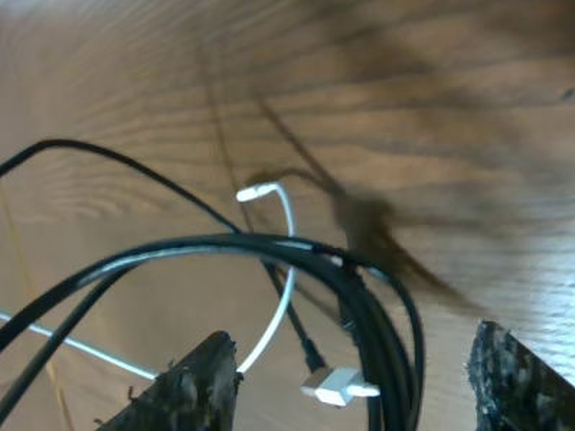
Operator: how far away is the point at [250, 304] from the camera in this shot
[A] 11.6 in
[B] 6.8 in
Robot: A
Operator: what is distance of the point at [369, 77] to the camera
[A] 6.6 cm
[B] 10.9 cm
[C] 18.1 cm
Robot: C
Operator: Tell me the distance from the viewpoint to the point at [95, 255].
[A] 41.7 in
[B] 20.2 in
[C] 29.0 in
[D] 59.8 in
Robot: B
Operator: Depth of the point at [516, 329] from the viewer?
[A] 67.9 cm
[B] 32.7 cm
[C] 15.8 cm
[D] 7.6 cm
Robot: C
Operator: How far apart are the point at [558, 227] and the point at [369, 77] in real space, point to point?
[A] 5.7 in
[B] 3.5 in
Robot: B
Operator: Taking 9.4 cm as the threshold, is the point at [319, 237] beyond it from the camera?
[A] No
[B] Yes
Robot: B
